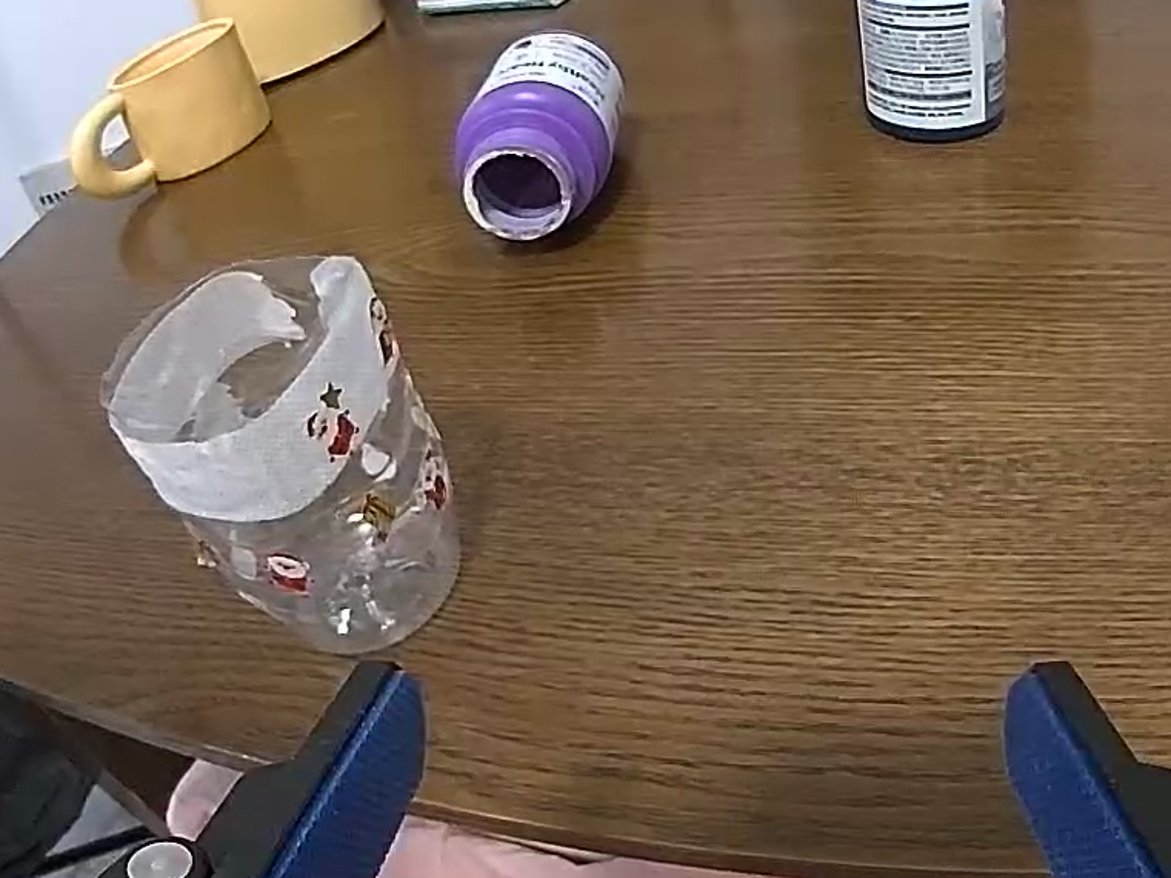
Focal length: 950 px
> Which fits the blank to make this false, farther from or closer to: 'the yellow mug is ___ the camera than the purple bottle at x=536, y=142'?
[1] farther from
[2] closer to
[2] closer to
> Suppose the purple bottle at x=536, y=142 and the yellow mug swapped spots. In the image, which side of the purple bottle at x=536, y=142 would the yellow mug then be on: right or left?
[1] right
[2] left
[1] right
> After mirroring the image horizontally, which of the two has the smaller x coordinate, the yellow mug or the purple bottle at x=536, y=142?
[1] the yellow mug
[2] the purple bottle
[2] the purple bottle
